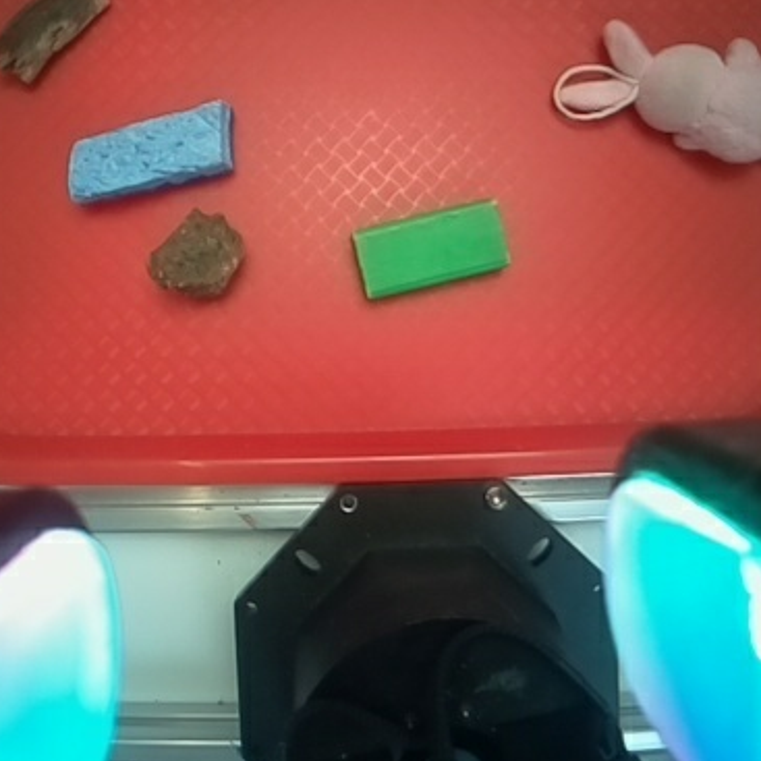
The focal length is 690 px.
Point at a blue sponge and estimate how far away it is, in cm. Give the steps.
Pixel: (177, 148)
Edge pixels: (69, 172), (230, 134)
Apparent span = sqrt((230 - 69)^2 + (172 - 134)^2) = 165 px
True span: about 6.8 cm
Distance from the camera = focal length * true span / apparent span = 690 * 6.8 / 165 = 28.4 cm
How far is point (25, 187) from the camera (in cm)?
29.9
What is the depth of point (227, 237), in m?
0.28
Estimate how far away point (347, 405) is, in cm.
29.2
